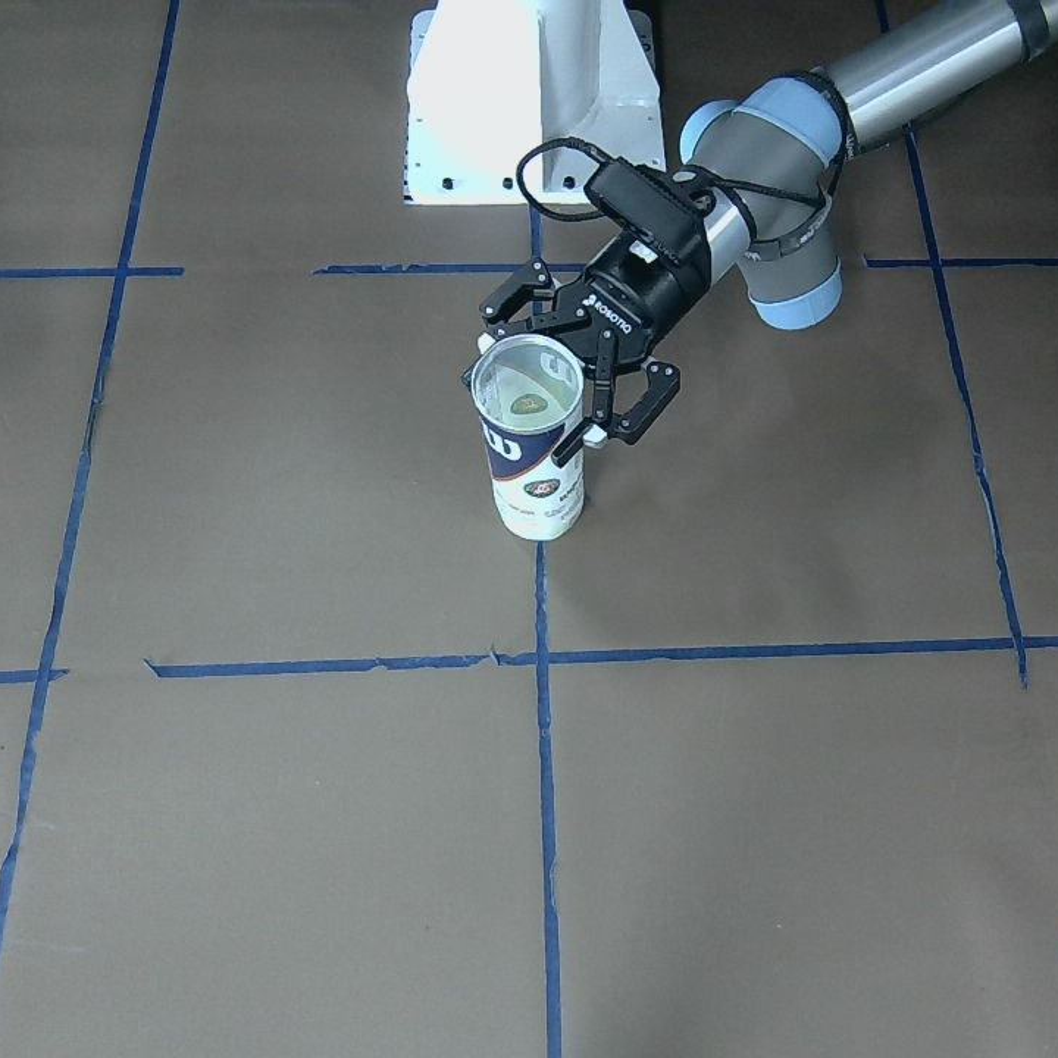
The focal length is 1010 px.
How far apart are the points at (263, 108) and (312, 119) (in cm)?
5.3
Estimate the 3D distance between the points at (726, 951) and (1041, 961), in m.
0.233
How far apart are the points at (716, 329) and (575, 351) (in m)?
0.296
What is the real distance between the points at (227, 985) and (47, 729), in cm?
24.7
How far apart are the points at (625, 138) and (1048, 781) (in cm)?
73.4
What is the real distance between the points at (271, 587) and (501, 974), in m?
0.362
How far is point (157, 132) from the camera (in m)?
1.037
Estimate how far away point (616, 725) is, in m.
0.814
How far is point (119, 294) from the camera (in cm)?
96.2
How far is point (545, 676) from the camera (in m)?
0.827
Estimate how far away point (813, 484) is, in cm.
91.4
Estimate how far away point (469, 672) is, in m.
0.826
